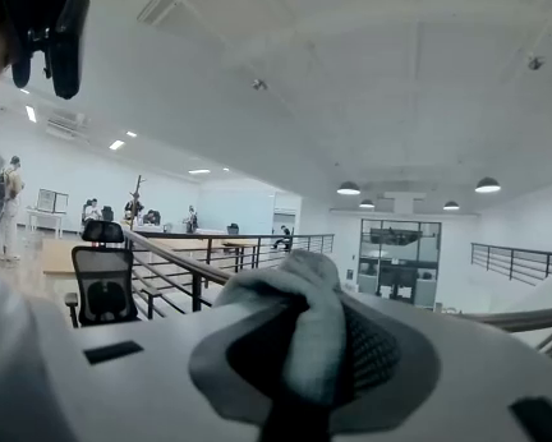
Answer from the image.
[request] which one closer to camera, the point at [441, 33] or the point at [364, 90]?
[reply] the point at [441, 33]
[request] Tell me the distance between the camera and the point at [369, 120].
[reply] 3.14 metres
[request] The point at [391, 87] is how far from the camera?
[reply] 2.26 metres
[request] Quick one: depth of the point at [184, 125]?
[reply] 2.54 metres
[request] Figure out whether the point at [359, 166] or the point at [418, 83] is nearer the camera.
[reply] the point at [418, 83]
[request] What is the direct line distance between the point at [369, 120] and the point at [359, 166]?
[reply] 1.94 metres
